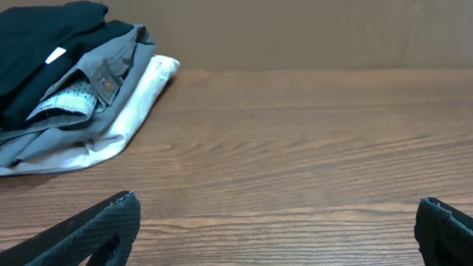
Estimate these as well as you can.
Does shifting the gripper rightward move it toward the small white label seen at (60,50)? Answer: Nope
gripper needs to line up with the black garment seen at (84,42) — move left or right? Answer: Left
